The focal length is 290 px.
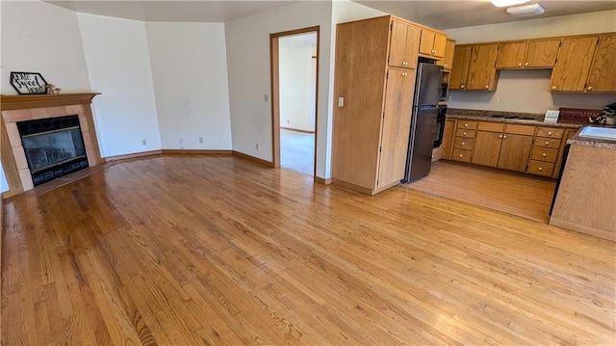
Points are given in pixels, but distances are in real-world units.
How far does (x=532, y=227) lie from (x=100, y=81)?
249 inches

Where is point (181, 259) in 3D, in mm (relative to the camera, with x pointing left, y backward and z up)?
(1004, -2316, -687)

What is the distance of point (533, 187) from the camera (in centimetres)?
410

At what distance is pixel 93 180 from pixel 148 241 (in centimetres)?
232

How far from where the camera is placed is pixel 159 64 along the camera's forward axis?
5250 mm

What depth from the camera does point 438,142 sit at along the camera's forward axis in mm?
4988

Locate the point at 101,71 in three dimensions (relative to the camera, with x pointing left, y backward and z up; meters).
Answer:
(3.39, -4.80, 1.66)

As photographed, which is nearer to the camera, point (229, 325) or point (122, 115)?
point (229, 325)

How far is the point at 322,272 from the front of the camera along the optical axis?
86.0 inches

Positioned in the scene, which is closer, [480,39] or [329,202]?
[329,202]

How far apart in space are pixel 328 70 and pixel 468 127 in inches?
112

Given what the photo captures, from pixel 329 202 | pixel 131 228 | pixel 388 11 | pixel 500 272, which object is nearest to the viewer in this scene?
pixel 500 272

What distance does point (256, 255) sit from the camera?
2.38 meters

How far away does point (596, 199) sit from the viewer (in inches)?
106

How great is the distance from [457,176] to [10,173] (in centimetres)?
596

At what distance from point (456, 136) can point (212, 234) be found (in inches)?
174

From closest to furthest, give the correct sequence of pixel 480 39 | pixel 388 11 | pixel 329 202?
pixel 329 202 < pixel 388 11 < pixel 480 39

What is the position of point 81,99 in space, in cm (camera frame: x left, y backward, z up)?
(346, -446, 112)

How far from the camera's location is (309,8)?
371 cm

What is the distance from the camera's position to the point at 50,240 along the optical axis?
2568 mm

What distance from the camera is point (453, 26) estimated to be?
5.14m

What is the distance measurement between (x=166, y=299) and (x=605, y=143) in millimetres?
3772
